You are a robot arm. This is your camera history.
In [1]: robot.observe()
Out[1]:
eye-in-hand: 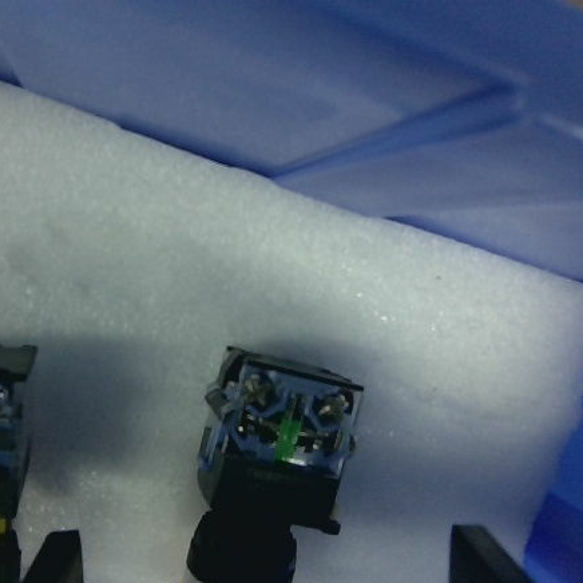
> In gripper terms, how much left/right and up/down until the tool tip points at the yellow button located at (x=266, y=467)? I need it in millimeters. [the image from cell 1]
The move is 1 mm to the right and 21 mm up.
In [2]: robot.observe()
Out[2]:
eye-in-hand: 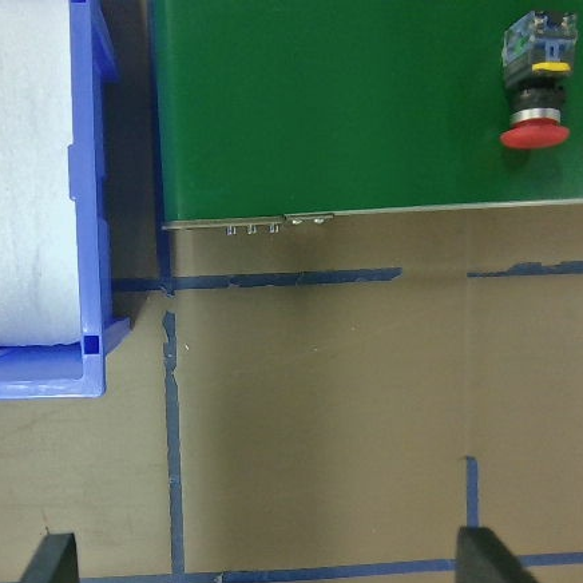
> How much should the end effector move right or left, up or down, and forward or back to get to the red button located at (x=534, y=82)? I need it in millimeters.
Move 182 mm to the right, 180 mm up and 243 mm forward.
